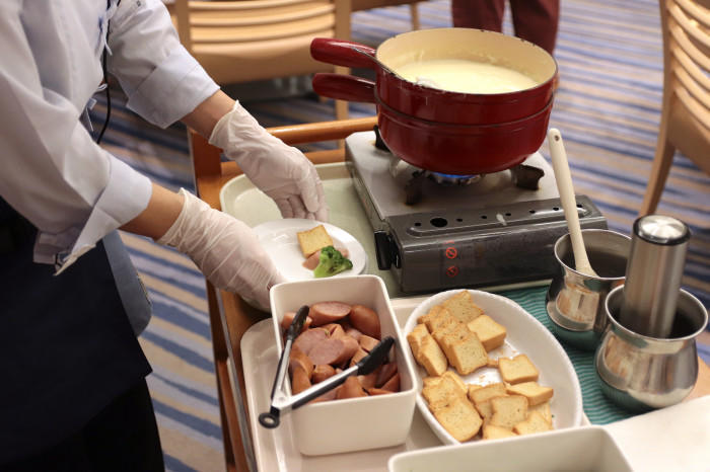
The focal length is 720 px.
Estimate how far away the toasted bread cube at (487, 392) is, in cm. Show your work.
Edge pixels: (468, 396), (505, 387)
True span ≈ 4.8 cm
Apparent span = sqrt((505 - 468)^2 + (396 - 387)^2) = 38 px
Distance = focal length * true span / apparent span = 720 * 4.8 / 38 = 90.9 cm
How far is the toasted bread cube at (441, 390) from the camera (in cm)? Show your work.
Edge pixels: (421, 394), (464, 387)
True span ≈ 5.4 cm
Apparent span = sqrt((464 - 421)^2 + (394 - 387)^2) = 44 px
Distance = focal length * true span / apparent span = 720 * 5.4 / 44 = 88.4 cm
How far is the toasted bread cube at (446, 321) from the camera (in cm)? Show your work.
Edge pixels: (426, 325), (456, 316)
True span ≈ 4.4 cm
Apparent span = sqrt((456 - 426)^2 + (325 - 316)^2) = 31 px
Distance = focal length * true span / apparent span = 720 * 4.4 / 31 = 102.2 cm
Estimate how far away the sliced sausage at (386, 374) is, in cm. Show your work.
Edge pixels: (395, 364), (375, 386)
True span ≈ 3.7 cm
Apparent span = sqrt((395 - 375)^2 + (386 - 364)^2) = 30 px
Distance = focal length * true span / apparent span = 720 * 3.7 / 30 = 88.8 cm
